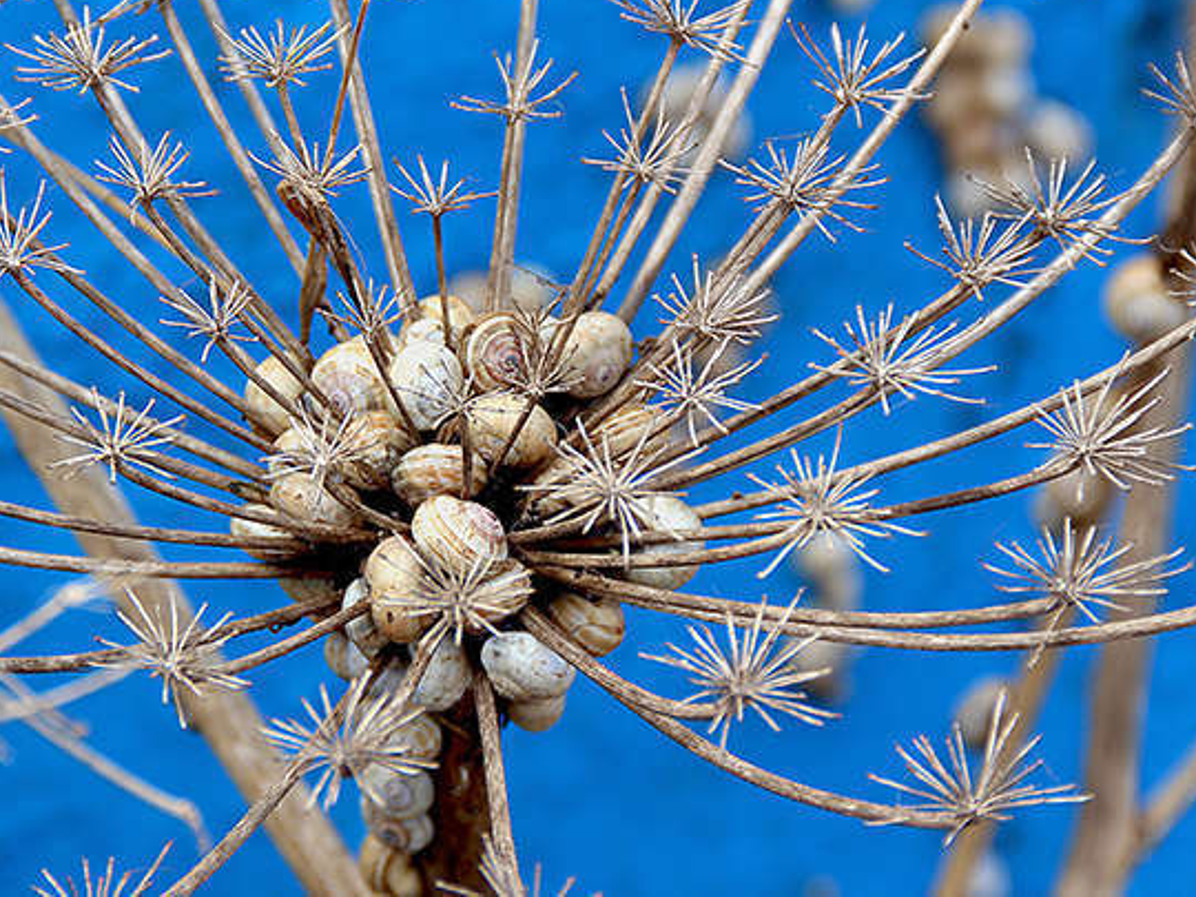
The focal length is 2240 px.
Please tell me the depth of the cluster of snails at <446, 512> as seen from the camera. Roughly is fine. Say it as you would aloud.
twenty-seven centimetres
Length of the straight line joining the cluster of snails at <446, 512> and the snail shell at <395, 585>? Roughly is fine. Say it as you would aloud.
one centimetre
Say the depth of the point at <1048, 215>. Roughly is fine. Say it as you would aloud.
twenty-nine centimetres
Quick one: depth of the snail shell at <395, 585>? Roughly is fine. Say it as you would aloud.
twenty-seven centimetres
